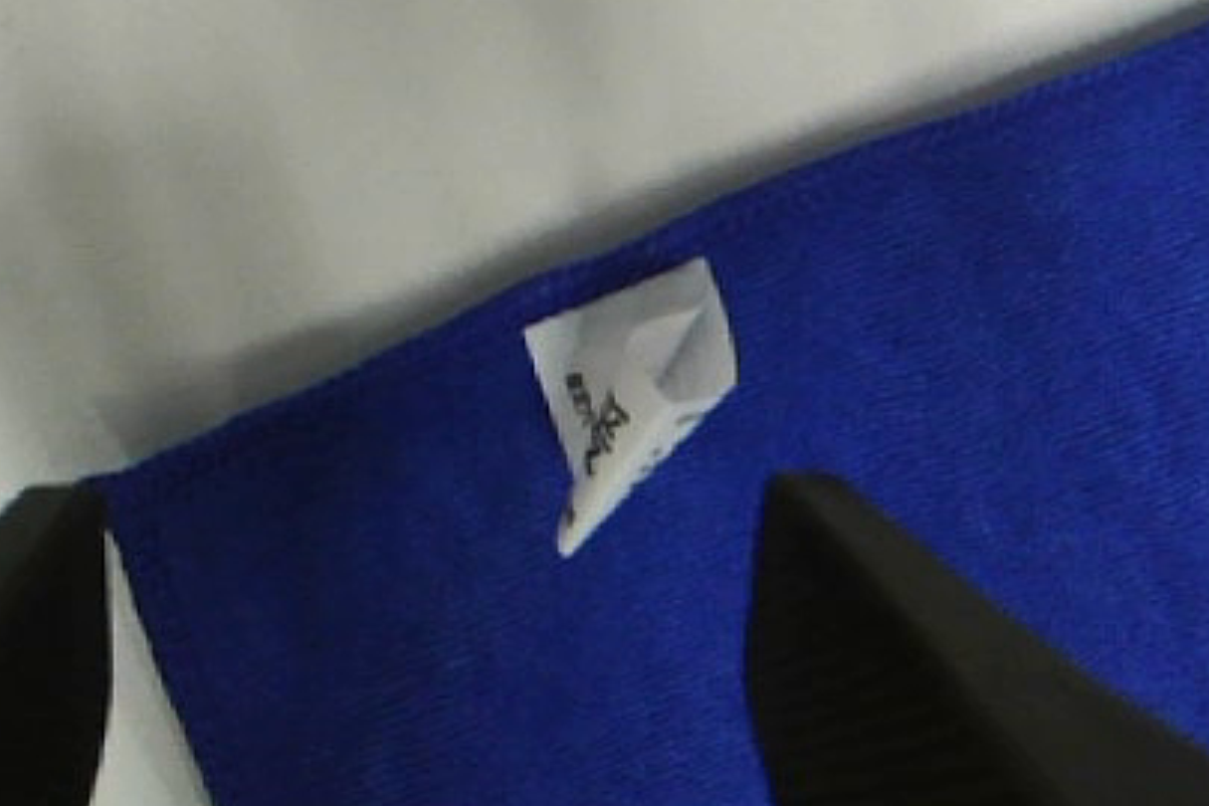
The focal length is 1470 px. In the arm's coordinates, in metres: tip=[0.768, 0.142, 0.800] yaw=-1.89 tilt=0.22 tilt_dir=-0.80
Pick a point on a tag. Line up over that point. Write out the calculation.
Tag: pixel (634, 395)
Going straight down, the gripper lands at: (359, 358)
Gap right in the picture ≈ 0.030 m
Gap up in the picture ≈ 0.002 m
Picture right, in the arm's axes = (cos(yaw), sin(yaw)) = (cos(-1.89), sin(-1.89)) = (-0.314, -0.949)
Picture up, in the arm's axes = (-sin(yaw), cos(yaw)) = (0.949, -0.314)
Move = gap right × picture right + gap up × picture up = 0.030 × (-0.314, -0.949) + 0.002 × (0.949, -0.314) = (-0.008, -0.029) m
Target = tip + move = (0.768, 0.142) + (-0.008, -0.029) = (0.760, 0.113) m
Length of the move = √((-0.008)² + (-0.029)²) = 0.030 m
Lined up already (within 0.02 m)? 0.030 ≥ 0.02, so no
